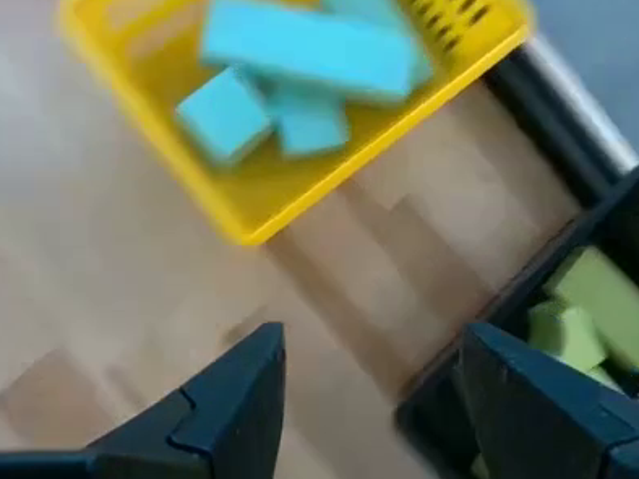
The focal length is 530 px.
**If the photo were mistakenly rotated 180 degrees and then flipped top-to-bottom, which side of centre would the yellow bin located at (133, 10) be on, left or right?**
Right

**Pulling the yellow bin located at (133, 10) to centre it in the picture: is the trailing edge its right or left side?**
Left

